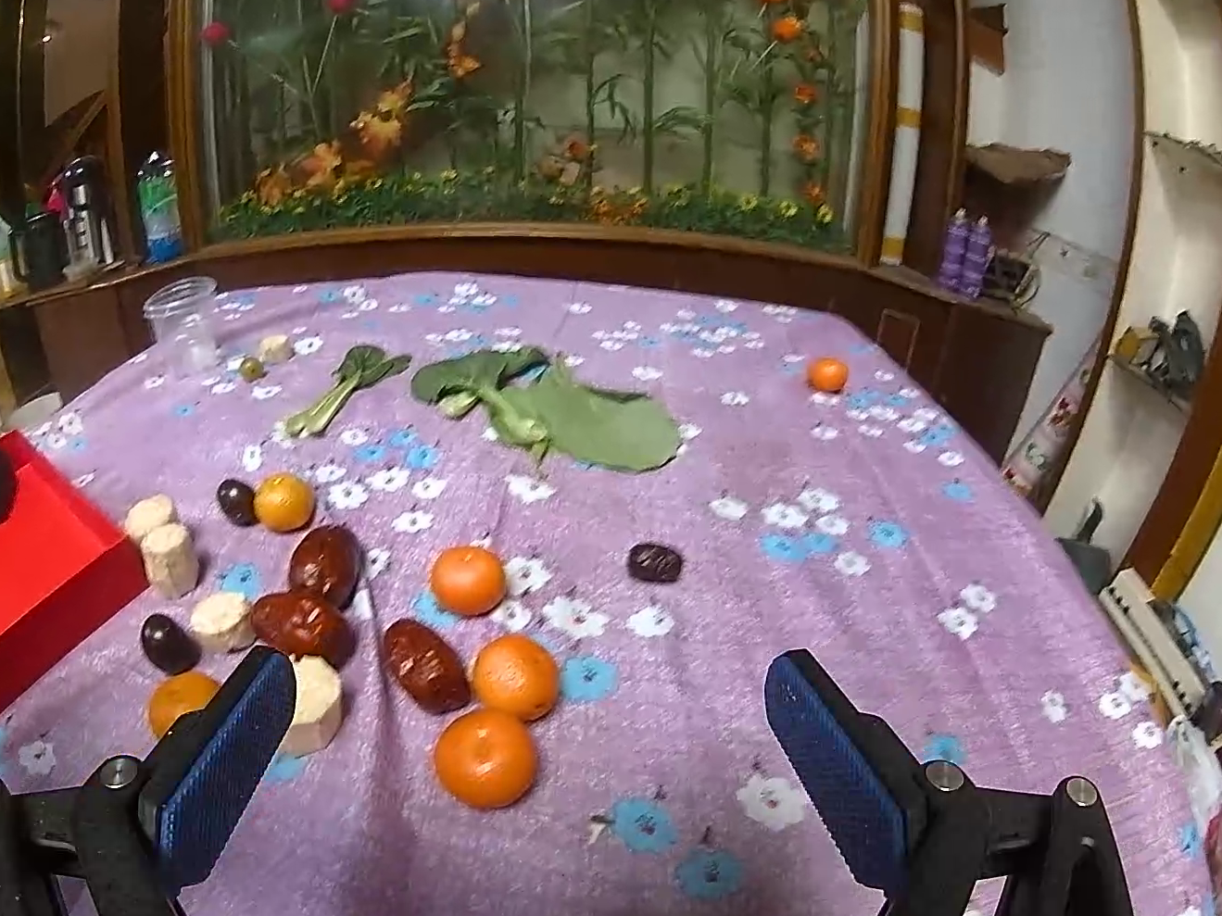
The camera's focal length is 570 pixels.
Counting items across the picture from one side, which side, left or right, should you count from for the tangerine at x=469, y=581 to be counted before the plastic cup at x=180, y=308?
right

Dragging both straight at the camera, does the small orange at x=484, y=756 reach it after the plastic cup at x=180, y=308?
no

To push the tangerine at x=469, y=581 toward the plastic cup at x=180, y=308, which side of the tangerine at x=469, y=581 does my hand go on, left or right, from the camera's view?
right

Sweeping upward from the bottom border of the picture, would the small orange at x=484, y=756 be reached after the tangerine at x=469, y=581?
no

